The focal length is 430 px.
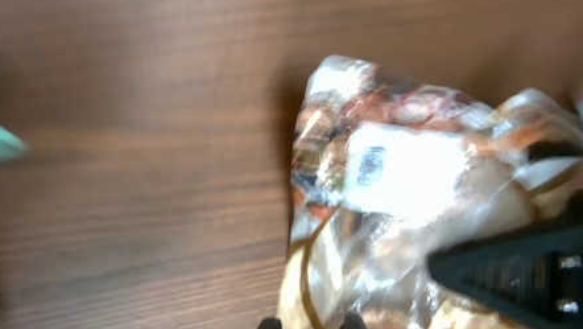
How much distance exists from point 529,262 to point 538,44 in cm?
15.6

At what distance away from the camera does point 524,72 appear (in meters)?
0.279

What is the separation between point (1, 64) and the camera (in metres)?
0.173

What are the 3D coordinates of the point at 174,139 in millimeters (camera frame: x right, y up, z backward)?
(-56, 12, -206)

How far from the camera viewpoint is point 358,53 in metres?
0.232

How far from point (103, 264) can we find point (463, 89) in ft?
0.741

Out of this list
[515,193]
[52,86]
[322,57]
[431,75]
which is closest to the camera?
[52,86]

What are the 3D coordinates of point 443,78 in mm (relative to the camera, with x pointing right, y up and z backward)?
(90, 50, -256)

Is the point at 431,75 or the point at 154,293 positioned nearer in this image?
the point at 154,293

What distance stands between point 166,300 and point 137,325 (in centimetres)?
2.0

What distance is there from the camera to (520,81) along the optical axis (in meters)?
0.280

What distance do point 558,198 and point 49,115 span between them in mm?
243

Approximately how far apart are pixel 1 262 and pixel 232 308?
11.6cm

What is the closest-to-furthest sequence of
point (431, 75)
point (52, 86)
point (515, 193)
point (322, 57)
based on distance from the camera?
point (52, 86)
point (515, 193)
point (322, 57)
point (431, 75)

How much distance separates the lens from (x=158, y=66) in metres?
0.196

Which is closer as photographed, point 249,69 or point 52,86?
point 52,86

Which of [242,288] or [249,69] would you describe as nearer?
[249,69]

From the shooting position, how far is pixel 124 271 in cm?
21.1

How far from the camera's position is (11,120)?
179 mm

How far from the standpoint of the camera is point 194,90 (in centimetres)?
20.4

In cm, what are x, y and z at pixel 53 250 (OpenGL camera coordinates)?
(-11.1, -4.0, -19.6)

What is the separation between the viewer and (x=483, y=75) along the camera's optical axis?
0.267 meters

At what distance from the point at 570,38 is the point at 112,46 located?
28.3cm
